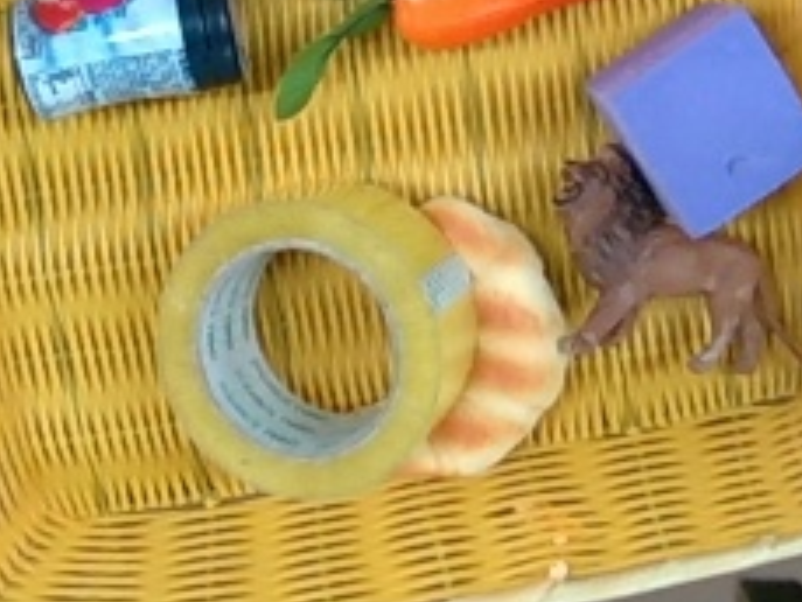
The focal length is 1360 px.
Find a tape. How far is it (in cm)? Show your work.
Pixel: (257, 428)
Endpoints: (159, 341), (474, 341)
Size in the image = 474 - 159 = 315 px
Actual size ≈ 11.7 cm
Depth = focal length * actual size / size in the image = 1360 * 11.7 / 315 = 50.5 cm
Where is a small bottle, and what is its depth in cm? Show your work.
Pixel: (145, 40)
Endpoints: (19, 60), (232, 20)
Size in the image = sqrt((232 - 19)^2 + (60 - 20)^2) = 217 px
Actual size ≈ 7.7 cm
Depth = focal length * actual size / size in the image = 1360 * 7.7 / 217 = 48.3 cm
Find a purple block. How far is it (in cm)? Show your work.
Pixel: (705, 110)
Endpoints: (639, 163), (781, 68)
Size in the image = sqrt((781 - 639)^2 + (163 - 68)^2) = 171 px
Actual size ≈ 6.1 cm
Depth = focal length * actual size / size in the image = 1360 * 6.1 / 171 = 48.5 cm
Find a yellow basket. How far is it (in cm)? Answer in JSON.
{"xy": [5, 243], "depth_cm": 54.4}
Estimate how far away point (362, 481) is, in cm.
48.9
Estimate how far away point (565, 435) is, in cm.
56.1
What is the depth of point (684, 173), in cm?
48.6
